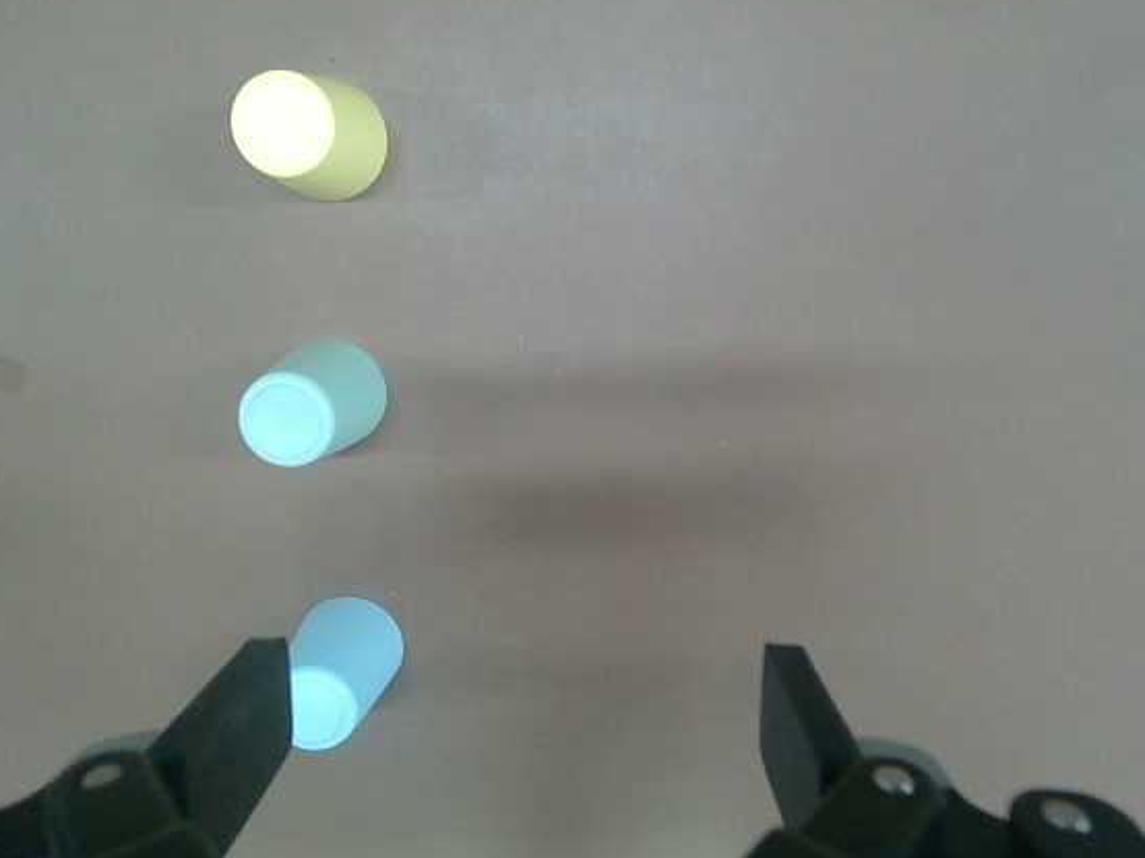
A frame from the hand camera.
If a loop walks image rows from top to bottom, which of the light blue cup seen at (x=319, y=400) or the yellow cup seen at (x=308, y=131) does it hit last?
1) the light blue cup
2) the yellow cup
1

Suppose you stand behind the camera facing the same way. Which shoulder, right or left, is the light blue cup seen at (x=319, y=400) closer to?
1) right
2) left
2

